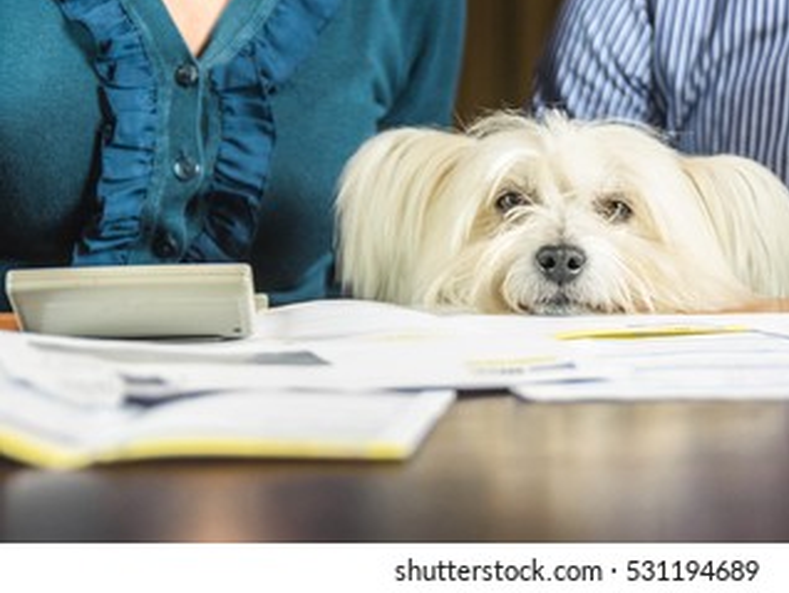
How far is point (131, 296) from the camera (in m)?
1.90
